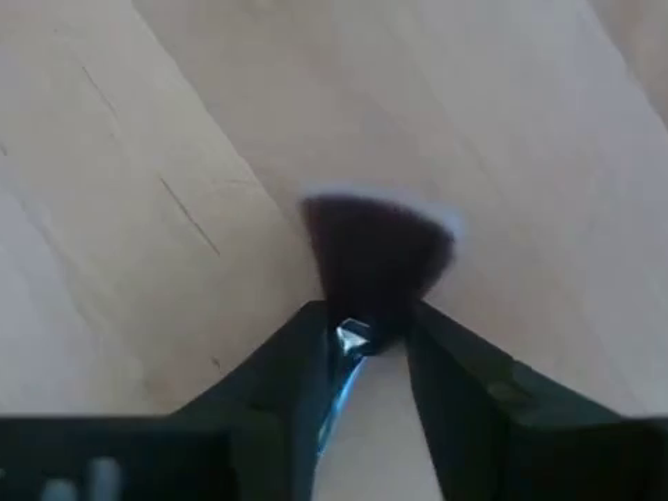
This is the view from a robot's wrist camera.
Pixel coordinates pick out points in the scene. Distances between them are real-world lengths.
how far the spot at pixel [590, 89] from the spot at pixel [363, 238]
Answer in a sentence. The segment joining the spot at pixel [590, 89] and the spot at pixel [363, 238] has a length of 6.5 cm.
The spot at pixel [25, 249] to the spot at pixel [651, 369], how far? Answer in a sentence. As the crow flies, the spot at pixel [25, 249] to the spot at pixel [651, 369] is 14.7 cm.
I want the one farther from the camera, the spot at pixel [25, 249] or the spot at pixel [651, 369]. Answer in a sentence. Comparing how far the spot at pixel [25, 249] and the spot at pixel [651, 369] are from the camera, the farther is the spot at pixel [651, 369].
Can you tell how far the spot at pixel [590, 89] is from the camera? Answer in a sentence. The camera depth at the spot at pixel [590, 89] is 10.6 cm.
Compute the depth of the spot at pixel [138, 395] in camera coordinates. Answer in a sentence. The camera sees the spot at pixel [138, 395] at a depth of 9.5 cm.
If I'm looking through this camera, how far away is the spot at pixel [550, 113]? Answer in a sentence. The distance between the lens and the spot at pixel [550, 113] is 10.5 cm.
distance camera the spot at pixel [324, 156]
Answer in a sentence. The picture puts the spot at pixel [324, 156] at a depth of 9.6 cm.
